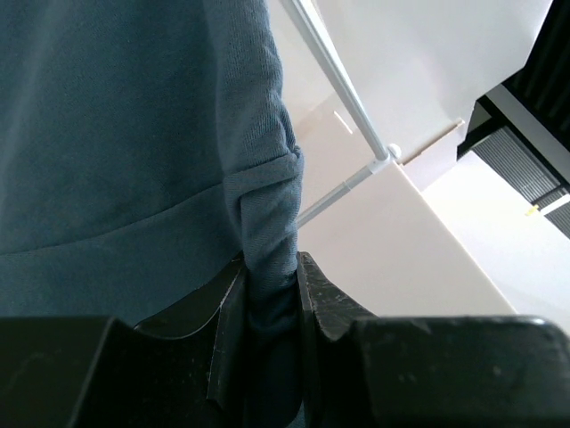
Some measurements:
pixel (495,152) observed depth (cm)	368
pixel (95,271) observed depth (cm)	17
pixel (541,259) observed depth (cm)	172
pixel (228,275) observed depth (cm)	11
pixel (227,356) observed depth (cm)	9
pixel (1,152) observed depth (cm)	18
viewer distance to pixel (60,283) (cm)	17
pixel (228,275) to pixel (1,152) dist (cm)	15
